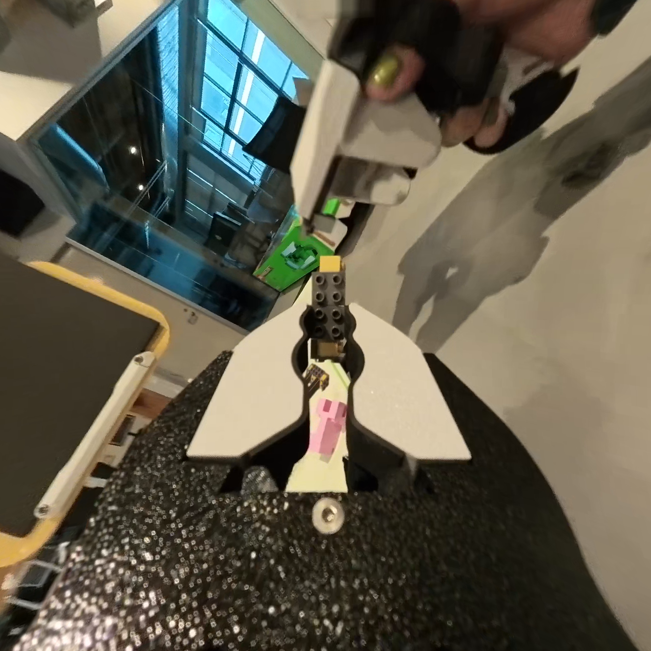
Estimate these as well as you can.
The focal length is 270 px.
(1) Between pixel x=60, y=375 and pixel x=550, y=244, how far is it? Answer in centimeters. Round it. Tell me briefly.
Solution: Pixel x=60, y=375 lies at a distance from pixel x=550, y=244 of about 53 centimeters.
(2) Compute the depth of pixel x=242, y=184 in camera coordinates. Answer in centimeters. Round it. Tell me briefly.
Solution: Pixel x=242, y=184 has a depth from the camera of 490 centimeters.
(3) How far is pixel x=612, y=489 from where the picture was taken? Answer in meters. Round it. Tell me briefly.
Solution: Pixel x=612, y=489 has a depth from the camera of 0.08 meters.
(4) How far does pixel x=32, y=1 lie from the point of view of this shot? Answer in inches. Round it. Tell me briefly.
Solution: The camera sees pixel x=32, y=1 at a depth of 81 inches.
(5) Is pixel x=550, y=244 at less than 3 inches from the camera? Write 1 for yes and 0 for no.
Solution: 0
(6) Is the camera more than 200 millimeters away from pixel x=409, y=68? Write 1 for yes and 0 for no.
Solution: 0
